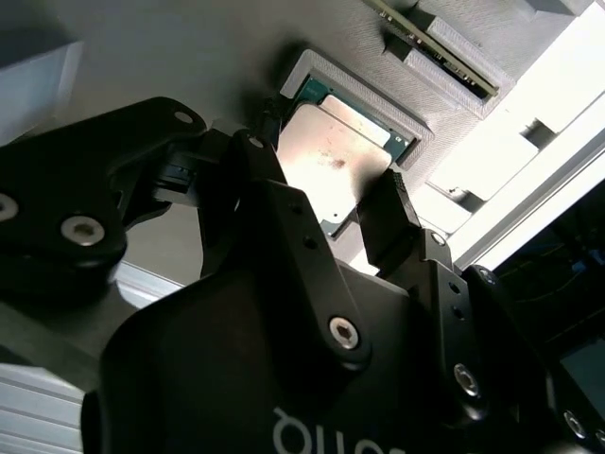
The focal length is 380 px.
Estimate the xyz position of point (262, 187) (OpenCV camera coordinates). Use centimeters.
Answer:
(-1.0, -1.0, 9.6)

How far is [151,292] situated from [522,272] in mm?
1382

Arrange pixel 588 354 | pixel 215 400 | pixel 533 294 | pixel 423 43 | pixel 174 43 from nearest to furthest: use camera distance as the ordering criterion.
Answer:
pixel 215 400
pixel 423 43
pixel 174 43
pixel 588 354
pixel 533 294

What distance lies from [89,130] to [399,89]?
107mm

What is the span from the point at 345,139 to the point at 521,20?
2.85 inches

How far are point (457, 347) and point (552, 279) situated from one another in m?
1.508

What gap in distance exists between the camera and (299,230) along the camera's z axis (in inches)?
3.43

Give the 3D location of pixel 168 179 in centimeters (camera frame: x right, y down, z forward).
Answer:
(-3.8, -1.4, 10.9)

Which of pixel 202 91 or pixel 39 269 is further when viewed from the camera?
pixel 202 91

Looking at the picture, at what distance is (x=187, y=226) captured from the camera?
0.583ft

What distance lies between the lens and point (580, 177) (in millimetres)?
170

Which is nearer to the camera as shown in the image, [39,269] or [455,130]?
[39,269]

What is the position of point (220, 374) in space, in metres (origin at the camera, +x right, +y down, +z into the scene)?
(-0.013, 0.024, 0.061)

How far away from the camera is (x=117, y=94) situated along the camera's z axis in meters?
0.142

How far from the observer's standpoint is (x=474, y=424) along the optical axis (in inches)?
3.00

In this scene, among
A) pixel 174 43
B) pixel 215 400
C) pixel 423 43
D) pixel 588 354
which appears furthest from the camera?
pixel 588 354

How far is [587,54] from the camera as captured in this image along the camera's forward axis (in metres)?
0.142

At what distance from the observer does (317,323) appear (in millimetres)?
67

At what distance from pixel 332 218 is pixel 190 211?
66mm

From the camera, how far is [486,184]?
0.174 metres

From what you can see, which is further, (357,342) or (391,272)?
(391,272)

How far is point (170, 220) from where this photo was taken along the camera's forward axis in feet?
0.576

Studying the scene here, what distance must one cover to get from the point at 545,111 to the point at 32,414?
0.392 metres
